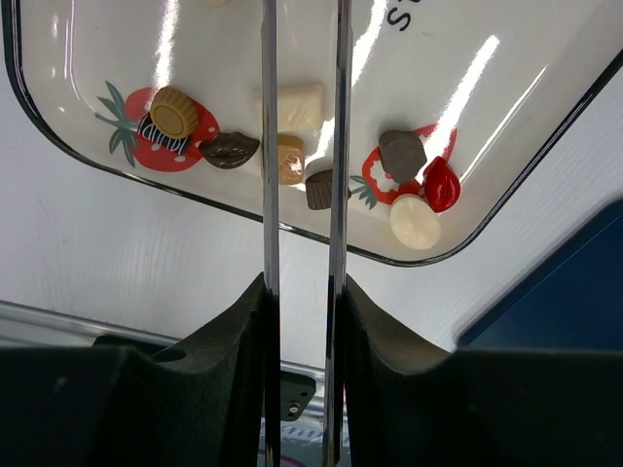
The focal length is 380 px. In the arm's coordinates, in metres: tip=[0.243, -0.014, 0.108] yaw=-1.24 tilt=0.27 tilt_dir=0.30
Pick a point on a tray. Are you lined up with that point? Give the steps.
Tray: pixel (485, 77)
Where the gripper would land: (303, 183)
Offset right in the image ≈ 0.093 m
Offset up in the image ≈ 0.057 m
Image right, in the arm's axes = (cos(yaw), sin(yaw)) = (cos(-1.24), sin(-1.24)) = (0.325, -0.946)
Image up, in the arm's axes = (-sin(yaw), cos(yaw)) = (0.946, 0.325)
Move = offset right × image right + offset up × image up = 0.093 × (0.325, -0.946) + 0.057 × (0.946, 0.325) = (0.084, -0.069) m
New position = tip + move = (0.243, -0.014) + (0.084, -0.069) = (0.327, -0.083) m
Distance to move = √(0.084² + (-0.069)²) = 0.109 m
Lined up (within 0.02 m)? 0.109 ≥ 0.02, so no
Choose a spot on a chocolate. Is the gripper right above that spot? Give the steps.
Chocolate: pixel (403, 156)
Where the gripper would land: (303, 183)
Offset right in the image ≈ 0.052 m
Offset up in the image ≈ 0.020 m
Image right, in the arm's axes = (cos(yaw), sin(yaw)) = (cos(-1.24), sin(-1.24)) = (0.325, -0.946)
Image up, in the arm's axes = (-sin(yaw), cos(yaw)) = (0.946, 0.325)
Move = offset right × image right + offset up × image up = 0.052 × (0.325, -0.946) + 0.020 × (0.946, 0.325) = (0.036, -0.043) m
New position = tip + move = (0.243, -0.014) + (0.036, -0.043) = (0.279, -0.057) m
Distance to move = √(0.036² + (-0.043)²) = 0.056 m
Lined up (within 0.02 m)? 0.056 ≥ 0.02, so no
